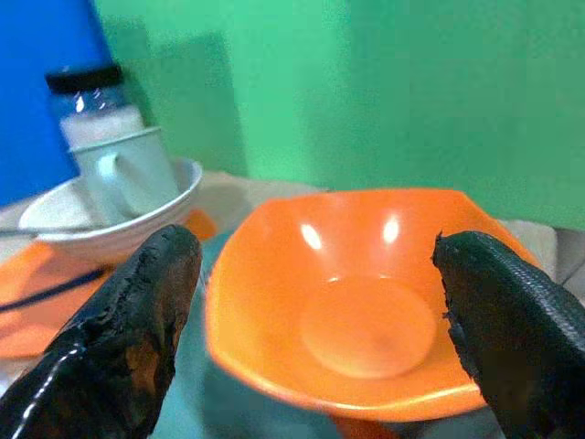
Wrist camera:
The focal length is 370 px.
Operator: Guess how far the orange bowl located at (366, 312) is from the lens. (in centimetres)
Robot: 25.2
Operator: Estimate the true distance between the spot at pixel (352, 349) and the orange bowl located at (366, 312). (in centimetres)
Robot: 3.4
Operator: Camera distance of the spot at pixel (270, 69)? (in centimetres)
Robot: 41.0
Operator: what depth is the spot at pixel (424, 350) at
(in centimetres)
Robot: 21.5
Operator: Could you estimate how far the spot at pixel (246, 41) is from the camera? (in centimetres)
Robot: 40.9
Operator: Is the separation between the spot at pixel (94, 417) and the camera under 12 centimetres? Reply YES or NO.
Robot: YES
